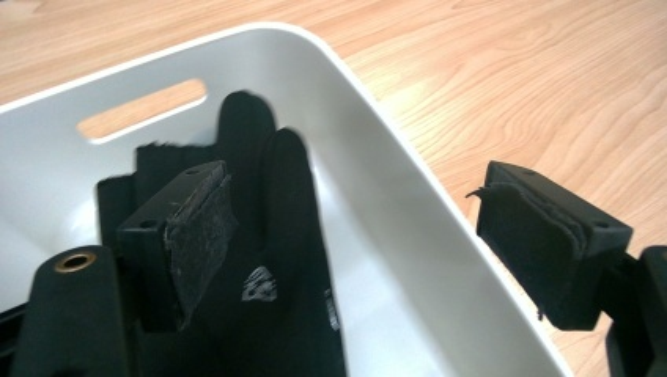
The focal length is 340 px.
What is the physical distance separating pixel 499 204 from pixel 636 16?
0.44 m

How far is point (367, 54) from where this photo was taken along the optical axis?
1.018ft

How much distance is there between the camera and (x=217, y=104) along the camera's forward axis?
218 mm

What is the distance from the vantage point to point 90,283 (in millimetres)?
61

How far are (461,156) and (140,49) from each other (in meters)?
0.28

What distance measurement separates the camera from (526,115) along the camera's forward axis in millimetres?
300

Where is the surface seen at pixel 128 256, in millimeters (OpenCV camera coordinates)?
(-41, 14, 68)

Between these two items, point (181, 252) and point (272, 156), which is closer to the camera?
point (181, 252)

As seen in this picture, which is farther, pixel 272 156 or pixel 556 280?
pixel 272 156

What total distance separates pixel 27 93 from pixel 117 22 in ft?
0.31

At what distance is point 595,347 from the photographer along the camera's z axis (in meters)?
0.23

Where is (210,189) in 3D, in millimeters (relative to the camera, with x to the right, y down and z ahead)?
(-32, 0, 89)

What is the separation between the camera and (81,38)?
0.29 metres

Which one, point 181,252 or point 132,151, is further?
point 132,151

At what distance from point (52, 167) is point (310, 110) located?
153mm

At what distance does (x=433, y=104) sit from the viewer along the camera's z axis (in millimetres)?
295

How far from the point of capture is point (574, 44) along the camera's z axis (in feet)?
1.12

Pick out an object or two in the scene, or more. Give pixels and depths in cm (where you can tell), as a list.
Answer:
- white bin (409, 228): 19.2 cm
- black glove (268, 236)
